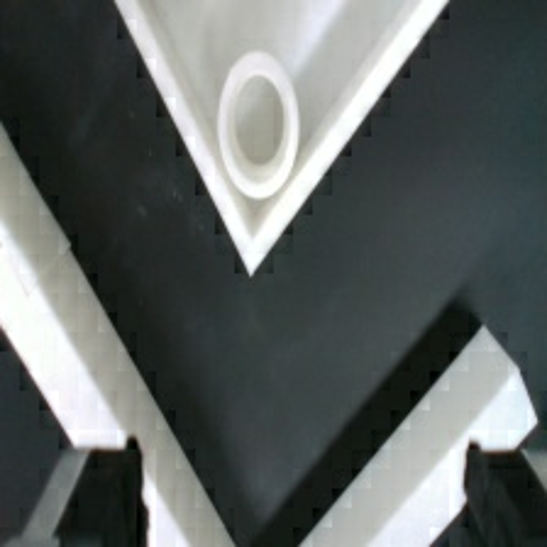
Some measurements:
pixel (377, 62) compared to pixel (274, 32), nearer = Pixel (377, 62).
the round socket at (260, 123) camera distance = 179mm.
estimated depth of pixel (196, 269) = 192mm.
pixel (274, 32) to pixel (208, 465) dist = 131mm.
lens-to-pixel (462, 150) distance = 186mm.
